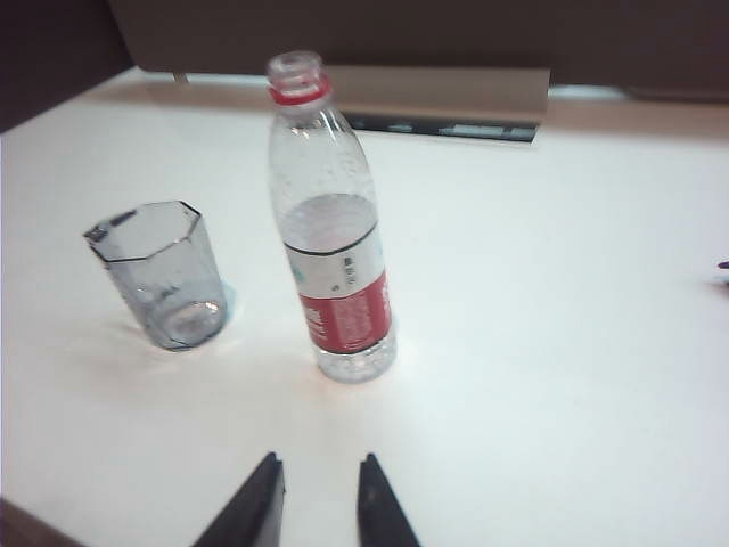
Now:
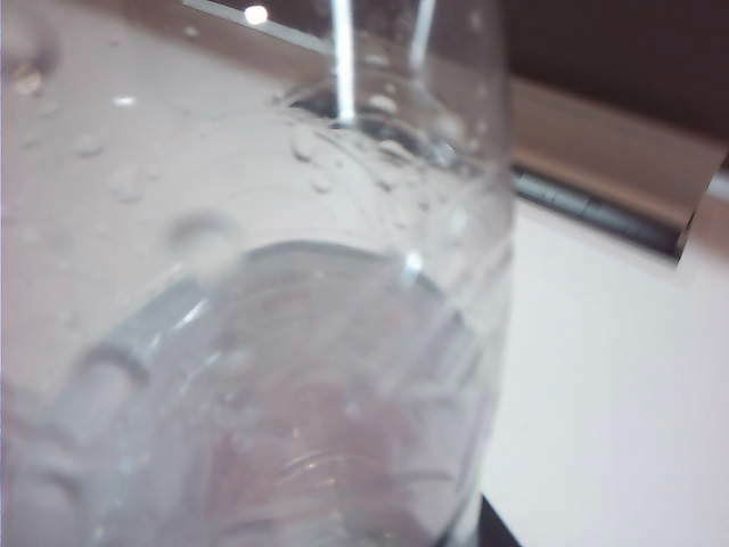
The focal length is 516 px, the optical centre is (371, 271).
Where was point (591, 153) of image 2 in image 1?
[474, 95]
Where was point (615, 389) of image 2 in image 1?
[489, 208]
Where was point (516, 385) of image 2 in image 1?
[438, 220]
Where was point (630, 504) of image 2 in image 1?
[495, 247]
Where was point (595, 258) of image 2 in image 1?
[480, 153]
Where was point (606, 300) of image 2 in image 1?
[486, 171]
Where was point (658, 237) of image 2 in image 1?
[519, 131]
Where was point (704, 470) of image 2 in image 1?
[534, 226]
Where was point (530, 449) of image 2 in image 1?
[446, 241]
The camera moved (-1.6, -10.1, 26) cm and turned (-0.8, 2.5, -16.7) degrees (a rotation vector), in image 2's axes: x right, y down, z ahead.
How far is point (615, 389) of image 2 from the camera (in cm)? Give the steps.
In image 1: (489, 208)
Lens distortion: small
Without the rotation = (489, 208) rotated by (0.8, -2.5, 16.7) degrees = (480, 234)
Shift in y = 234 − 389 = -155 px
Pixels from centre = 234 − 271 = -37 px
Depth = (focal length × move down − pixels from centre × move ahead) / shift = (516 × (-10.1) − (-37) × 26) / (-155) = (-5211.6 − (-962)) / (-155) = -4249.6 / (-155) = 27.4 cm
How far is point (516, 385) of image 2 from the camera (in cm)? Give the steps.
In image 1: (438, 220)
Lens distortion: small
Without the rotation = (438, 220) rotated by (0.8, -2.5, 16.7) degrees = (428, 231)
Shift in y = 231 − 385 = -154 px
Pixels from centre = 231 − 271 = -40 px
Depth = (focal length × move down − pixels from centre × move ahead) / shift = (516 × (-10.1) − (-40) × 26) / (-154) = (-5211.6 − (-1040)) / (-154) = -4171.6 / (-154) = 27.1 cm
